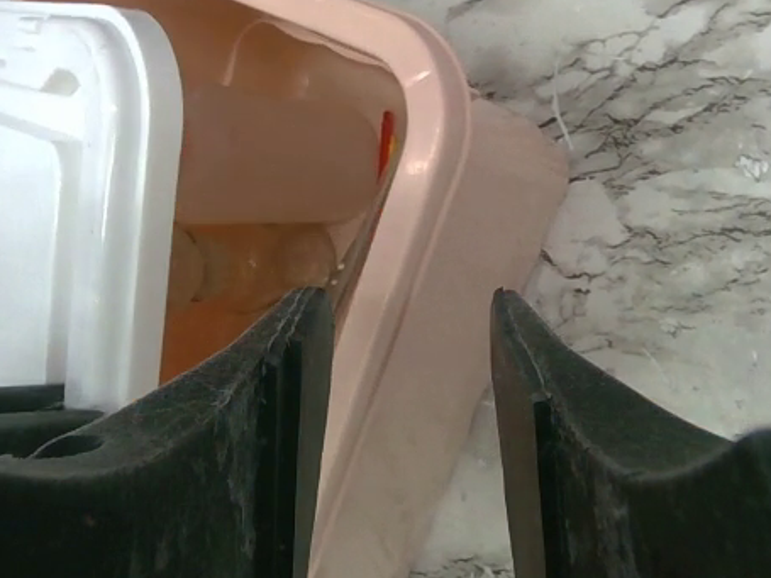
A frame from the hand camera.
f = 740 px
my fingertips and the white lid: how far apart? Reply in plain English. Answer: Roughly 0.145 metres.
